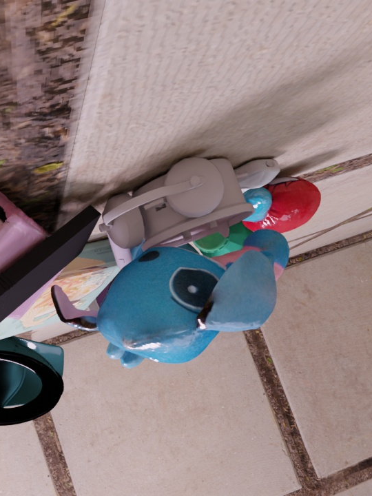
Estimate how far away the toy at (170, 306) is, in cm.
56.8
